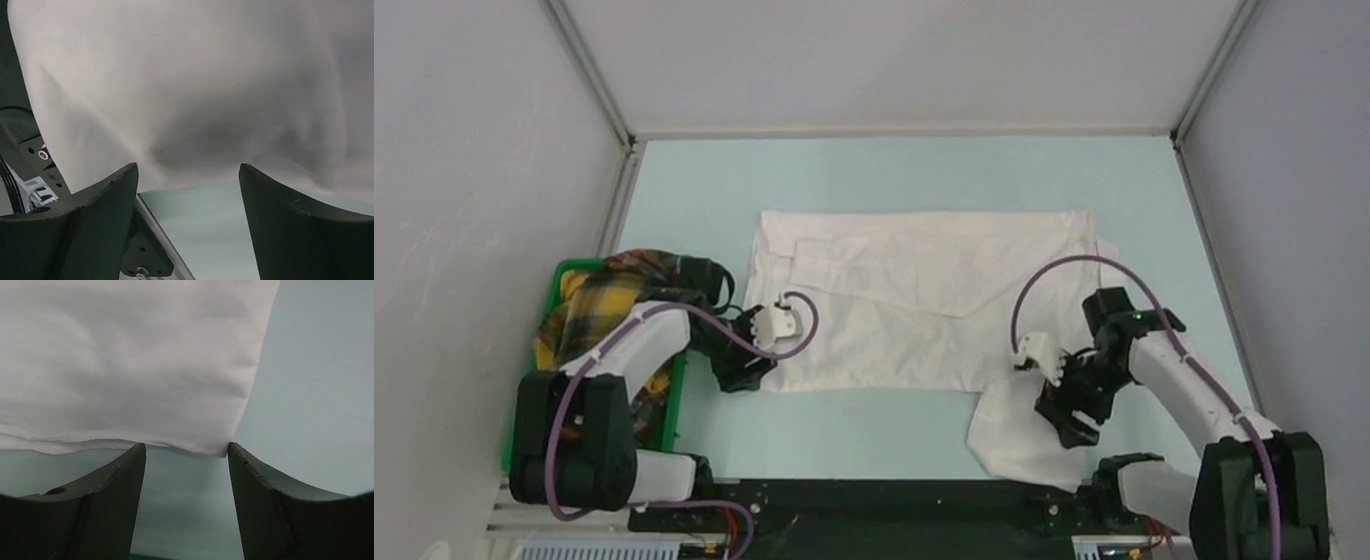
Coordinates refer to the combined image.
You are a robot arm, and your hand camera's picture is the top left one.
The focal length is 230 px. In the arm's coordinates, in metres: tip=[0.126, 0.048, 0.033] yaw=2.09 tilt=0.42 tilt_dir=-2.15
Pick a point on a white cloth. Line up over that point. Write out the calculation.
White cloth: at (205, 76)
Spot straight below the gripper: (195, 147)
Gap right in the picture ≈ 0.007 m
Gap up in the picture ≈ 0.054 m
Picture right, in the arm's axes = (cos(yaw), sin(yaw)) = (cos(2.09), sin(2.09)) = (-0.496, 0.868)
Picture up, in the arm's axes = (-sin(yaw), cos(yaw)) = (-0.868, -0.496)
Move = gap right × picture right + gap up × picture up = 0.007 × (-0.496, 0.868) + 0.054 × (-0.868, -0.496) = (-0.050, -0.021) m
New position = tip + move = (0.126, 0.048) + (-0.050, -0.021) = (0.076, 0.027) m
Distance to move = √((-0.050)² + (-0.021)²) = 0.054 m
Lined up before moving (within 0.02 m)? 0.054 ≥ 0.02, so no
